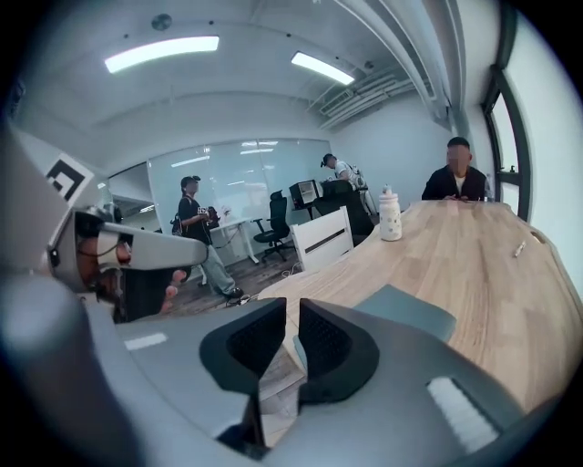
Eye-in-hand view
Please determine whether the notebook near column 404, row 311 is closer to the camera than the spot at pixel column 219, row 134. Yes.
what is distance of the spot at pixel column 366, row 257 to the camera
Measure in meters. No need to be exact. Roughly 0.39m.
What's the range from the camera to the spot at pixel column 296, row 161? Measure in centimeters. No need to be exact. Roughly 307cm.
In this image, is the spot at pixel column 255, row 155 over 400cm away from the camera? No.
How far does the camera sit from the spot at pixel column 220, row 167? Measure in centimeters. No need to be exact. Roughly 230cm.
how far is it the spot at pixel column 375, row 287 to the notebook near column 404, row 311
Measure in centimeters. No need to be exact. Roughly 9cm.
